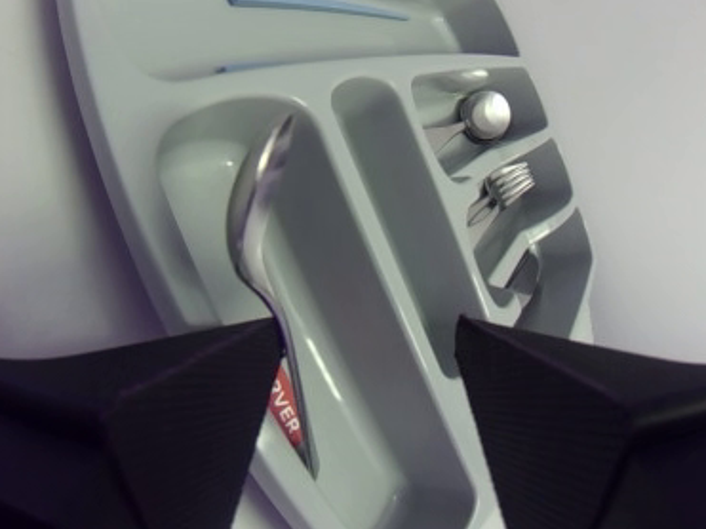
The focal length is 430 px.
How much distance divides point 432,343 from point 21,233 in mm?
167

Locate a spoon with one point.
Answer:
(259,246)

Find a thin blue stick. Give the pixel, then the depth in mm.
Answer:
(316, 4), 205 mm

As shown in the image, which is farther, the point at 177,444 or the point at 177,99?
the point at 177,99

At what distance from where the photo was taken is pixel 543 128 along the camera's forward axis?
0.32 metres

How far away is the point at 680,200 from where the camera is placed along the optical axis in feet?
1.58

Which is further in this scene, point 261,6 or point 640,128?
point 640,128

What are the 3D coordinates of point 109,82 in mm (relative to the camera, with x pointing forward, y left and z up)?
(89, 62, 43)

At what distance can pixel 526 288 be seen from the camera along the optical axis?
32.5 centimetres

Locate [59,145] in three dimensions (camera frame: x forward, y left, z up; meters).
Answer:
(0.105, 0.089, 0.033)

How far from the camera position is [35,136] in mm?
99

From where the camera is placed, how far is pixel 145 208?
3.75 inches

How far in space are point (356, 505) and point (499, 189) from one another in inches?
9.92

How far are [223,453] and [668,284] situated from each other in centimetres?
68.2

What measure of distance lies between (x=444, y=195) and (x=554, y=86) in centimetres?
47.7

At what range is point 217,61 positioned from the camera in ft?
0.51

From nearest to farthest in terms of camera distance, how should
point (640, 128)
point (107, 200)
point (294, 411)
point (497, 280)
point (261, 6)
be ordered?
point (107, 200), point (294, 411), point (261, 6), point (497, 280), point (640, 128)

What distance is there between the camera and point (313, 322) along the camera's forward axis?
0.17 metres

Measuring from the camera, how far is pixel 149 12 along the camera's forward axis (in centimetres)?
13.1
